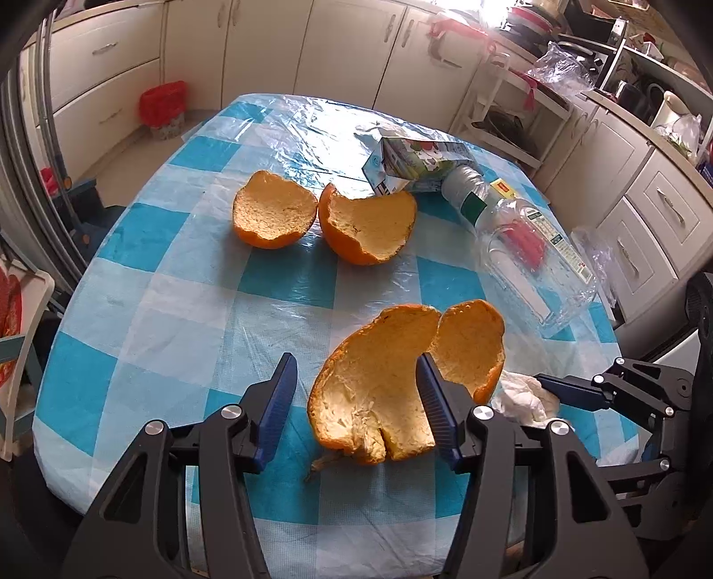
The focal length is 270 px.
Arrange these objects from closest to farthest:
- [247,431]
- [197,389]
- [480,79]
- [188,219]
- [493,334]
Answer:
[247,431] → [197,389] → [493,334] → [188,219] → [480,79]

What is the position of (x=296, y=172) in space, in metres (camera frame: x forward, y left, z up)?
(0.219, 0.051, 0.101)

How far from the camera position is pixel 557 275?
154 mm

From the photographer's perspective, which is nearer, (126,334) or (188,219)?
(126,334)

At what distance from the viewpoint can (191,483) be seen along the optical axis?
0.259 feet

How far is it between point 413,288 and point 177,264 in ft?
0.490

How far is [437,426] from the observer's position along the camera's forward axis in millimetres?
83

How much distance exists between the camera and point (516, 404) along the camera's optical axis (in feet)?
0.397

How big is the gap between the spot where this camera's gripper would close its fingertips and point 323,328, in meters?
0.025

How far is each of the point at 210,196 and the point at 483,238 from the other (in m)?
0.218

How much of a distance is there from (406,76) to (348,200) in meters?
1.097

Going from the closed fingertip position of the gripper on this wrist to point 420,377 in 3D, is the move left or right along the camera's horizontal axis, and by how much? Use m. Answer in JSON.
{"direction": "right", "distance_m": 0.028}

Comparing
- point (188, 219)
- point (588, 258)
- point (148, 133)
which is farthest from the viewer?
point (148, 133)

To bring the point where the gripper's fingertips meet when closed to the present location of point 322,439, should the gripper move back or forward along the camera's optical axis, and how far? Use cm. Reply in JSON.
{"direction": "back", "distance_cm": 4.0}

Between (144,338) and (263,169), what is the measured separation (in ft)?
0.552

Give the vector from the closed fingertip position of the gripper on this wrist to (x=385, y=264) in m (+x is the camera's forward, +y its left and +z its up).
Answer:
(0.051, -0.021, 0.051)

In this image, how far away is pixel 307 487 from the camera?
3.69 inches

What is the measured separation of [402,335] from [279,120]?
290 mm

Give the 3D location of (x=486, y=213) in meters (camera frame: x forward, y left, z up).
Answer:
(0.196, -0.105, 0.061)

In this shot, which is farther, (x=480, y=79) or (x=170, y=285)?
(x=480, y=79)

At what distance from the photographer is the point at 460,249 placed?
213 mm

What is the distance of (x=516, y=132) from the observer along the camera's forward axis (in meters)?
0.861

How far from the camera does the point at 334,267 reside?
17.0cm

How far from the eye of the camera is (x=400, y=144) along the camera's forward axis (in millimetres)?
180

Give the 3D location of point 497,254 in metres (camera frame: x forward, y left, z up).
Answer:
(0.194, -0.112, 0.027)

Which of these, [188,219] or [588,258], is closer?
[188,219]

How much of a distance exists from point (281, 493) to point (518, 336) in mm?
179
